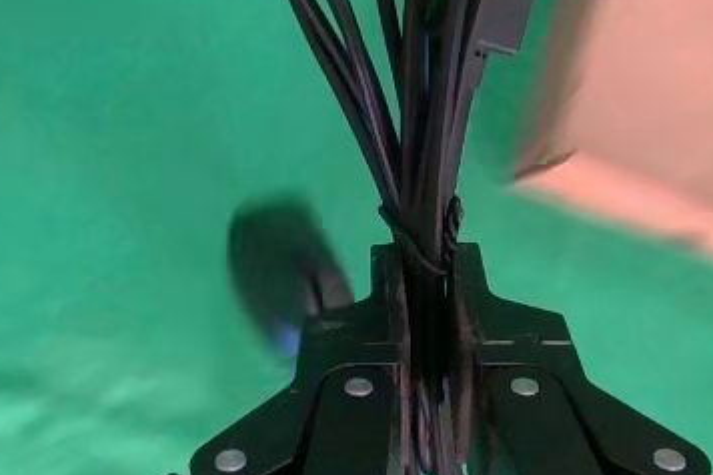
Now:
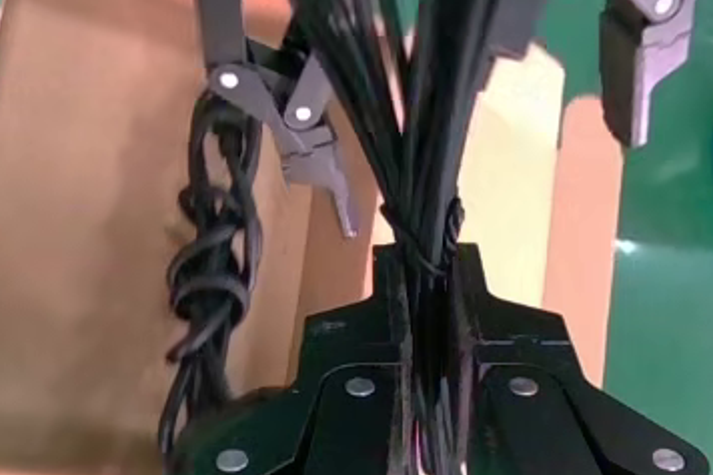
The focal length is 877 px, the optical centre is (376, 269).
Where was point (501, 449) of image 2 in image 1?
on the gripper
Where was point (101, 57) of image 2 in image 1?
out of view
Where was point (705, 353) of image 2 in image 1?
out of view
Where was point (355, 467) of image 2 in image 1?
on the gripper
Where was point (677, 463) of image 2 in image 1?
on the gripper
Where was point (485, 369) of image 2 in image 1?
on the gripper
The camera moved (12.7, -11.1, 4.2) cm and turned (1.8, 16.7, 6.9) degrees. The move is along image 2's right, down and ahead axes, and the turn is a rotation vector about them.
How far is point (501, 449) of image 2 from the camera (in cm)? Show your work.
In image 1: it moves with the camera, so can't triangulate
Depth by eye ≈ 10.6 cm
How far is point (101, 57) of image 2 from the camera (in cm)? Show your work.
In image 1: out of view, so can't triangulate
Depth by eye ≈ 39.6 cm
